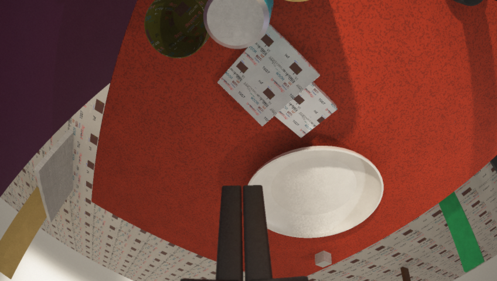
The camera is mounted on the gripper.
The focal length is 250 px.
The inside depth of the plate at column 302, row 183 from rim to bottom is 3 cm.
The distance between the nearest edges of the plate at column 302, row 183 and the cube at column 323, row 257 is 14 cm.
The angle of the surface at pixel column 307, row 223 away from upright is 64 degrees.
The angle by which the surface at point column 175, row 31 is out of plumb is 23 degrees.
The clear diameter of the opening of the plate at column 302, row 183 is 26 cm.
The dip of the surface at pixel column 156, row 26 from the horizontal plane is 84 degrees.
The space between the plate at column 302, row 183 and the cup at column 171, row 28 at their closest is 20 cm.
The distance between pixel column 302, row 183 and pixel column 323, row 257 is 30 cm.
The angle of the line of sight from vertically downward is 38 degrees.
